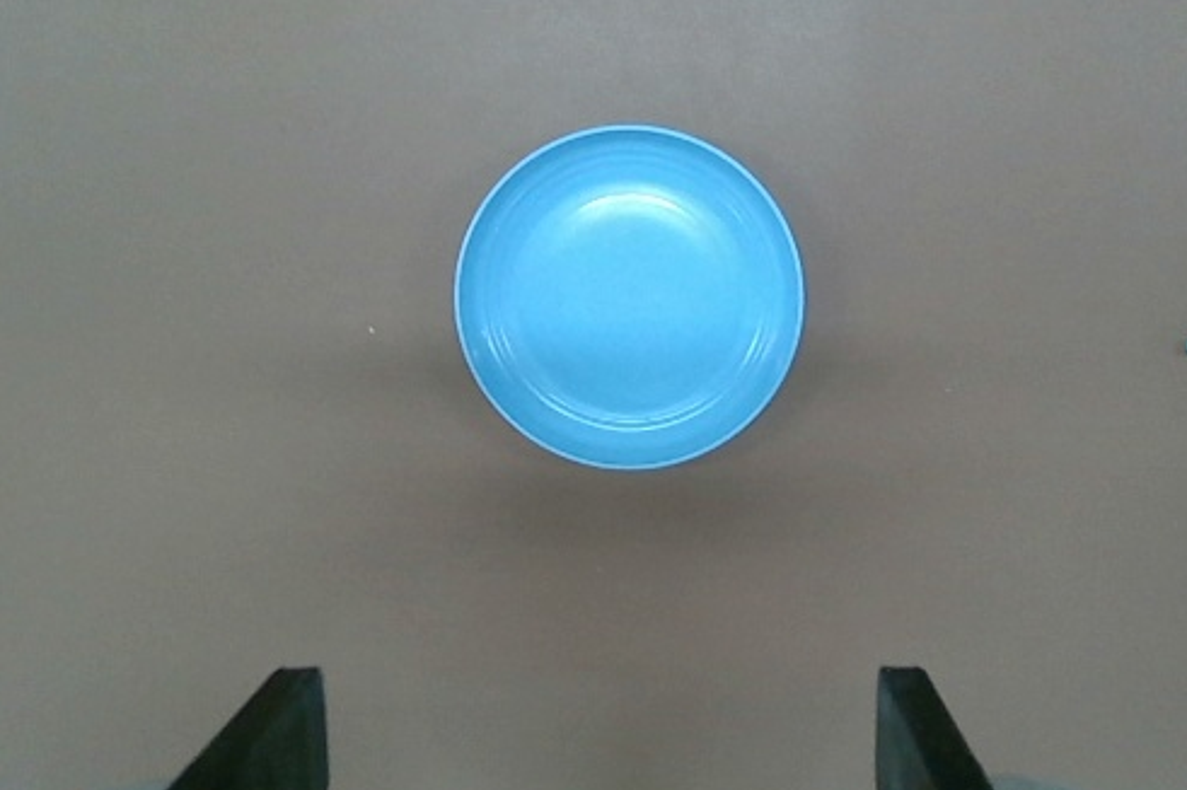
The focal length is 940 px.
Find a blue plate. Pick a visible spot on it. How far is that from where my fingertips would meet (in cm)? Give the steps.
Where the fingertips would meet: at (603, 688), depth ≈ 16.4 cm
Blue plate: at (629, 298), depth ≈ 55.0 cm
Ahead = object depth - fingertip depth = 55.0 - 16.4 = 38.6 cm
Right of the fingertips ≈ -0.9 cm
Down from the fingertips ≈ -8.3 cm
Total distance = sqrt(ahead^2 + right^2 + down^2) = sqrt(38.6^2 + (-0.9)^2 + (-8.3)^2) = 39.5 cm
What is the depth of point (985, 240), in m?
0.55
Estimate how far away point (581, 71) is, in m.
0.53
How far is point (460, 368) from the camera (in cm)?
56.2
